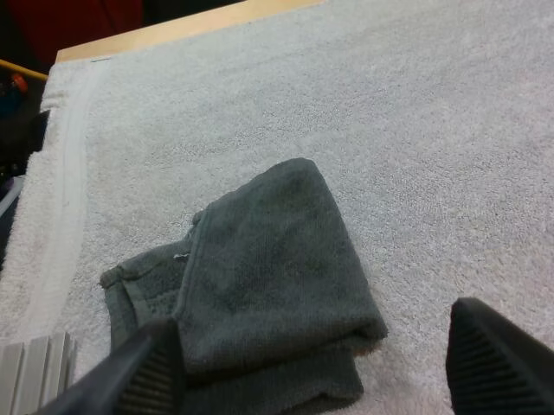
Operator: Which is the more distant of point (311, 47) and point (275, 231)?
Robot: point (311, 47)
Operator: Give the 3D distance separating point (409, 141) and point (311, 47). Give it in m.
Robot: 0.137
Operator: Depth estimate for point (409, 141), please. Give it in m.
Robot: 0.357
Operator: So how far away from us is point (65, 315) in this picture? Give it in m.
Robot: 0.318
